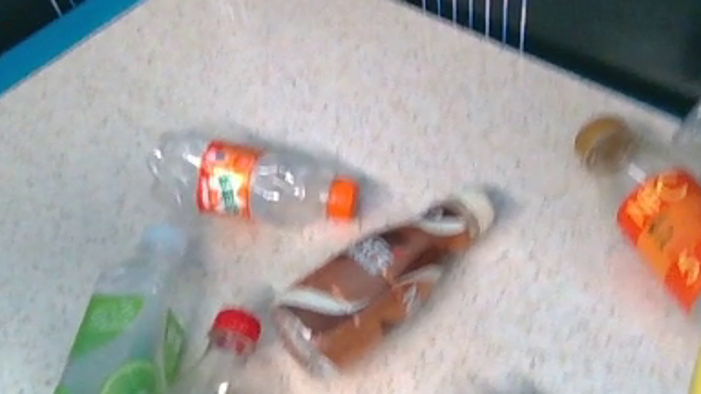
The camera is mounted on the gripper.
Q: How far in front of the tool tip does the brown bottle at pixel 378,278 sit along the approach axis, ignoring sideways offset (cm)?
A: Depth-wise, along the approach, the brown bottle at pixel 378,278 lies in front of the fingers by 26.9 cm.
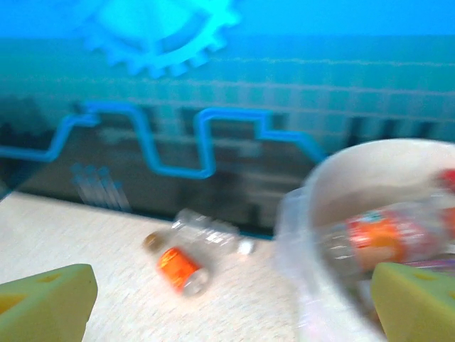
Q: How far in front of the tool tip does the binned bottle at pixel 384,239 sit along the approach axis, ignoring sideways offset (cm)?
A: Depth-wise, along the approach, the binned bottle at pixel 384,239 lies in front of the fingers by 14.2 cm.
